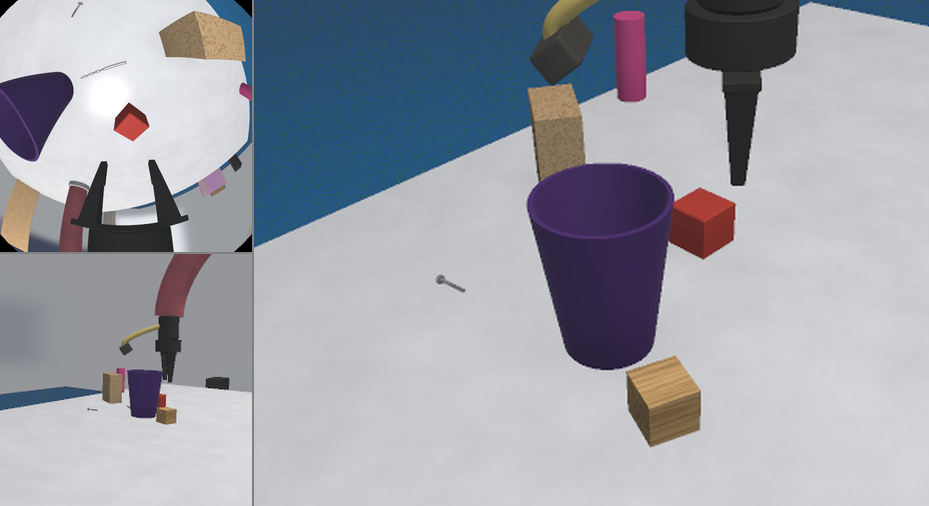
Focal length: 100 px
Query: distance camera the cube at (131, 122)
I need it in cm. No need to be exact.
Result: approx. 13 cm
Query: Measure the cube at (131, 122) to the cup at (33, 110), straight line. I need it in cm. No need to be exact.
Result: approx. 11 cm
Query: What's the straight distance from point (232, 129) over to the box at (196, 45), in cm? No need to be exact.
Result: approx. 32 cm
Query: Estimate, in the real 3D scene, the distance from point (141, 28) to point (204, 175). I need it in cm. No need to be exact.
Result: approx. 60 cm
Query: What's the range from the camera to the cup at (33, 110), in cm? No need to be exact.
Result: approx. 5 cm
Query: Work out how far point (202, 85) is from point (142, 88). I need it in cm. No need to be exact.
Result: approx. 11 cm
